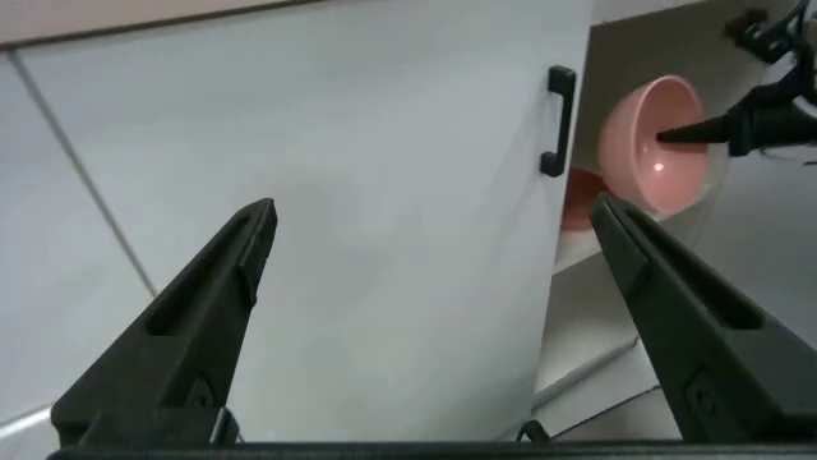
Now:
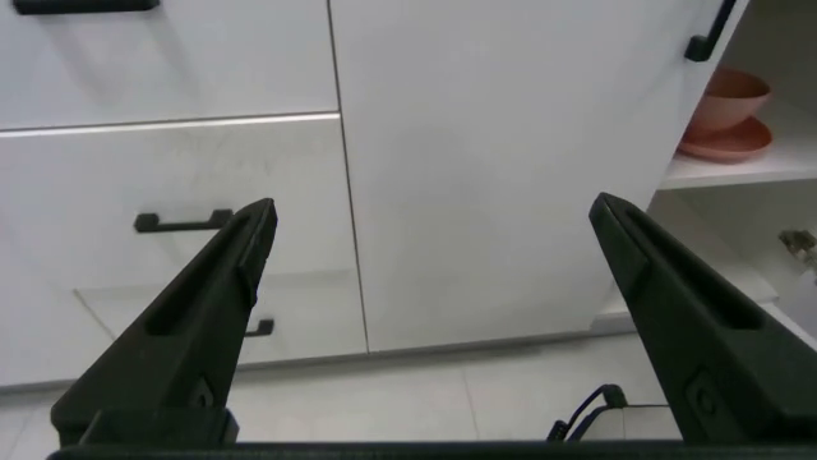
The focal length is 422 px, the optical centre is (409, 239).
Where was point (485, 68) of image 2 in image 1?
[352, 245]
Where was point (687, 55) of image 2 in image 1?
[543, 170]
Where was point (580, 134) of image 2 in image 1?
[469, 266]
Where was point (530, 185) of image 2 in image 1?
[435, 328]
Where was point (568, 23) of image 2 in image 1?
[427, 177]
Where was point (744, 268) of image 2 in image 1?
hidden
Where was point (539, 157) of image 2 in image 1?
[436, 301]
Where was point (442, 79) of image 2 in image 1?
[305, 273]
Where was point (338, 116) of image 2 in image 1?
hidden
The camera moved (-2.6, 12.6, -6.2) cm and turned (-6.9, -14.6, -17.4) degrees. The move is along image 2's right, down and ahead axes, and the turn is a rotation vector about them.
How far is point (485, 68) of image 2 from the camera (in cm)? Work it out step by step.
Same point in image 1: (352, 245)
Lens distortion: small
Without the rotation = (352, 245) rotated by (6.9, 14.6, 17.4) degrees = (467, 193)
Shift in y = 193 - 68 = 125 px
Pixels from centre = 193 - 239 = -46 px
Depth = (focal length * move down - pixels from centre * move ahead) / shift = (422 * 12.6 - (-46) * (-6.2)) / 125 = (5317.2 - 285.2) / 125 = 5032 / 125 = 40.3 cm
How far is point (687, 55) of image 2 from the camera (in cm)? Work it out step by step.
Same point in image 1: (543, 170)
Lens distortion: small
Without the rotation = (543, 170) rotated by (6.9, 14.6, 17.4) degrees = (705, 173)
Shift in y = 173 - 55 = 118 px
Pixels from centre = 173 - 239 = -66 px
Depth = (focal length * move down - pixels from centre * move ahead) / shift = (422 * 12.6 - (-66) * (-6.2)) / 118 = (5317.2 - 409.2) / 118 = 4908 / 118 = 41.6 cm
